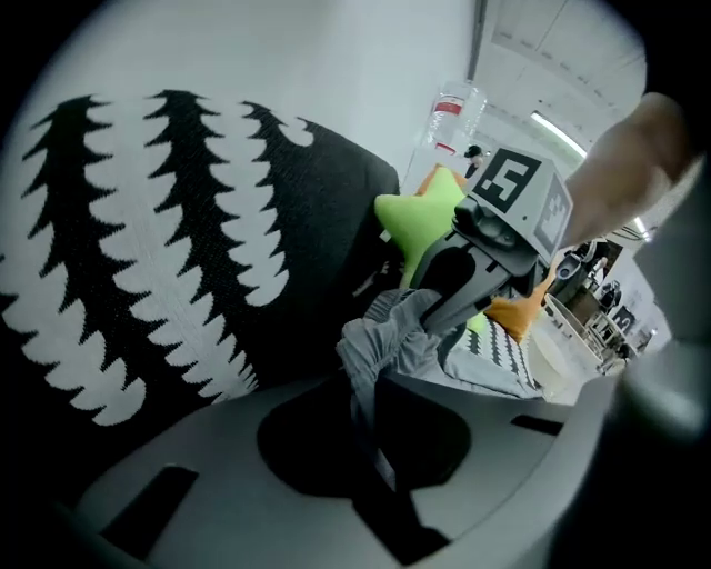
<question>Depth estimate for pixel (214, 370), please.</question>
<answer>0.097 m</answer>
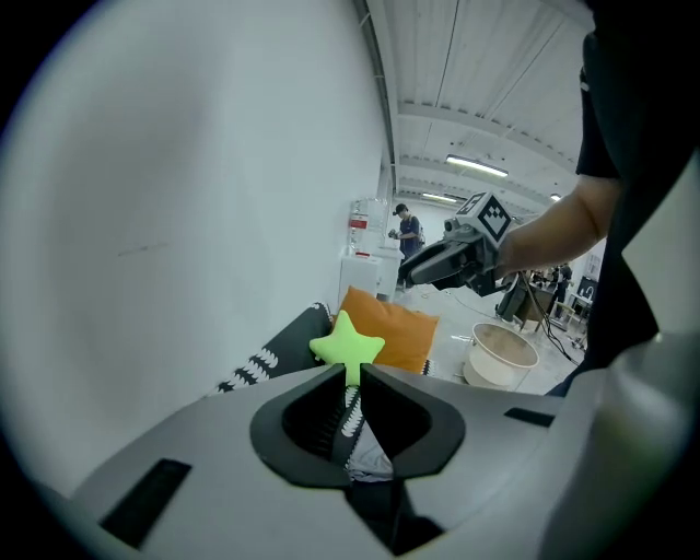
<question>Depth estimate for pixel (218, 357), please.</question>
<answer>0.352 m</answer>
